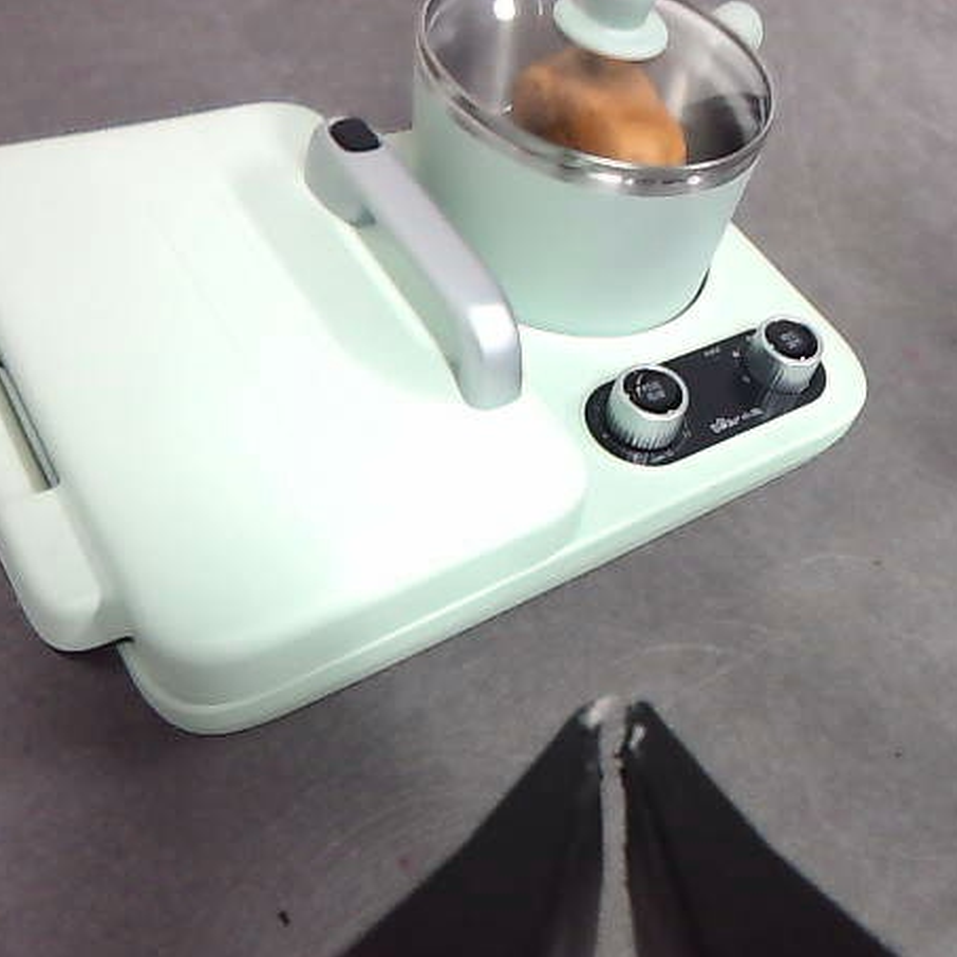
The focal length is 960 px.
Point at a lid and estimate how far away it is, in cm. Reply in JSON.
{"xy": [478, 41], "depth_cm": 42.5}
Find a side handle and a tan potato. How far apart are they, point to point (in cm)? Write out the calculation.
Side handle: at (360, 182), depth ≈ 36.7 cm
Tan potato: at (594, 104), depth ≈ 40.7 cm
Offset across the image ≈ 10.0 cm
Depth offset = 40.7 − 36.7 = 4.0 cm
Straight-line distance = √(offset across the image² + depth offset²) = √(10.0² + 4.0²) = 10.8 cm
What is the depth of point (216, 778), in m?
0.350
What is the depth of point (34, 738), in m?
0.343
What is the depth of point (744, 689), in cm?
42.2
